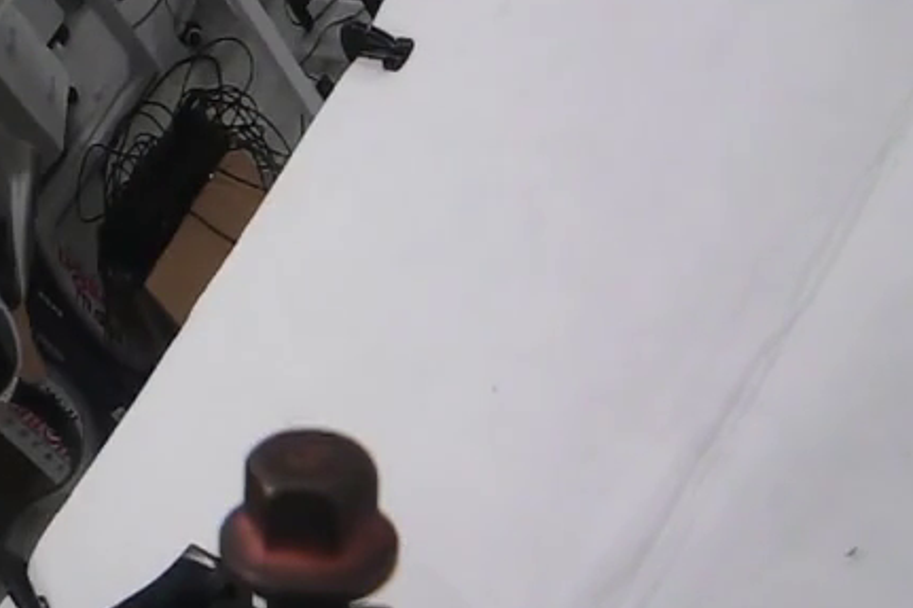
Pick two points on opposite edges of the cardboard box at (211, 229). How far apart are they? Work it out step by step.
Physical span ≈ 28.9 cm
Endpoints: (161, 308), (253, 163)
Span in the image = √((253 − 161)² + (308 − 163)²) = 172 px
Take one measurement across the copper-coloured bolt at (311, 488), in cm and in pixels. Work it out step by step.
Physical span ≈ 1.5 cm
Endpoints: (306, 594), (315, 431)
Span in the image = √((315 − 306)² + (594 − 431)²) = 163 px
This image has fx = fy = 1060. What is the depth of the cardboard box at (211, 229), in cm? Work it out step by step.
Depth = focal length × physical span / span in the image = 1060 × 28.9 / 172 = 178.1 cm
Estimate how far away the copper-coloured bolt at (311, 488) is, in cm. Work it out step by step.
Depth = focal length × physical span / span in the image = 1060 × 1.5 / 163 = 9.8 cm
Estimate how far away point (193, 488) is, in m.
0.597
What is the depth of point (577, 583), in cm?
42.3
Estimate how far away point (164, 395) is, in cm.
65.6
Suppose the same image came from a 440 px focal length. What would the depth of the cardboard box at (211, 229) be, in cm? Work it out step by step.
Depth = focal length × physical span / span in the image = 440 × 28.9 / 172 = 73.9 cm
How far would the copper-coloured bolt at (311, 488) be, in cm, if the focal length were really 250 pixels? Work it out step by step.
Depth = focal length × physical span / span in the image = 250 × 1.5 / 163 = 2.3 cm
